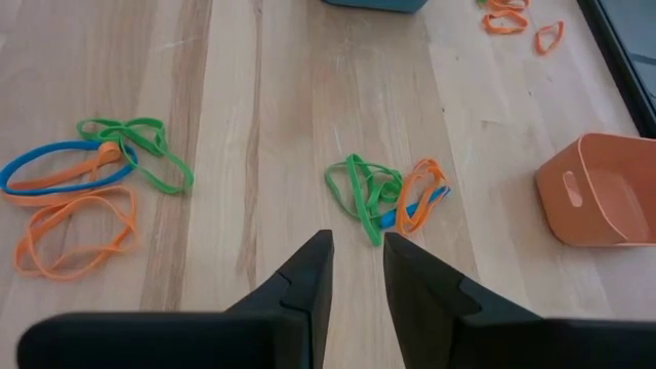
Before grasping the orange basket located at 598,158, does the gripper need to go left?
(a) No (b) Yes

(a) No

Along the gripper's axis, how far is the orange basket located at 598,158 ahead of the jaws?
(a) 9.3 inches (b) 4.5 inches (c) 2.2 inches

(a) 9.3 inches

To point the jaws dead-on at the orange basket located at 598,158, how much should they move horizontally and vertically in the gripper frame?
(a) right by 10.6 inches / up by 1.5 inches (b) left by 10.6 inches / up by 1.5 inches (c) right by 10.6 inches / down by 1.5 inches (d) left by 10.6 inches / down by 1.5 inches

(c) right by 10.6 inches / down by 1.5 inches

